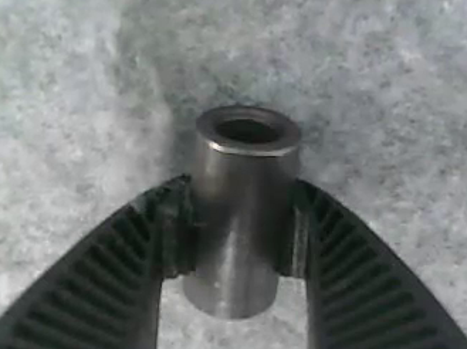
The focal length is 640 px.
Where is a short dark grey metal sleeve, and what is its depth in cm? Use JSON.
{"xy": [250, 233], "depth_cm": 11.2}
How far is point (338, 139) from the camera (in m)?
0.124
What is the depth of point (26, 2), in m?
0.119
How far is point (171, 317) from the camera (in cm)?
13.9
